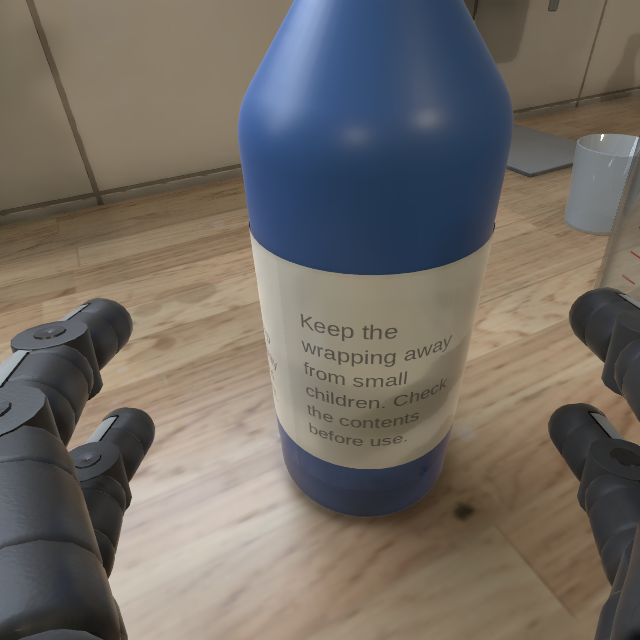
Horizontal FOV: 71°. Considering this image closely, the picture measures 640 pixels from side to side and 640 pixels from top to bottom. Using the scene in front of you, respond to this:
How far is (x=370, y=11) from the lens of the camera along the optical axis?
10.0 cm

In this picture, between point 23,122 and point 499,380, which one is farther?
point 23,122

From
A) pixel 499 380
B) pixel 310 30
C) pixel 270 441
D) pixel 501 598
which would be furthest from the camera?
pixel 499 380

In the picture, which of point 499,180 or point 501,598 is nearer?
point 499,180

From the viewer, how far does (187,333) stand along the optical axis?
31.0 centimetres

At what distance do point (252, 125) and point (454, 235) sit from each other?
0.196 feet

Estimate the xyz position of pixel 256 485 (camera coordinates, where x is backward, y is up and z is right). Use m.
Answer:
(-0.215, -0.079, -0.030)

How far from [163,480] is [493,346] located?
207 mm

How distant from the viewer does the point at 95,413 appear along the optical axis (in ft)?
0.836

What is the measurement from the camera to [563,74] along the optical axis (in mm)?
702

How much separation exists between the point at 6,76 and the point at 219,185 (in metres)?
0.214

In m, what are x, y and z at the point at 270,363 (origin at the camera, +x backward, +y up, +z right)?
(-0.175, -0.017, -0.019)

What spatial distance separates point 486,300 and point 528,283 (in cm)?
4.3

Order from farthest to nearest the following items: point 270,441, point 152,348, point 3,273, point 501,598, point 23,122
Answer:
point 23,122 → point 3,273 → point 152,348 → point 270,441 → point 501,598

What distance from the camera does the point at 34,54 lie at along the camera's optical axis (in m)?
0.405

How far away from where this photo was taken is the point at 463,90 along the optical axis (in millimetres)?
104

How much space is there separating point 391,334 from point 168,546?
0.140 metres

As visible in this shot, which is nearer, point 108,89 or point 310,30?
point 310,30

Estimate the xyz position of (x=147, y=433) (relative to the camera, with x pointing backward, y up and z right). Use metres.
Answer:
(-0.139, -0.035, -0.053)

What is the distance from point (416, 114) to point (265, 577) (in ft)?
0.575

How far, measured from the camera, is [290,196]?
115 millimetres

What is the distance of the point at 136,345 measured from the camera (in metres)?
0.301

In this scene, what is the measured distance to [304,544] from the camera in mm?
192
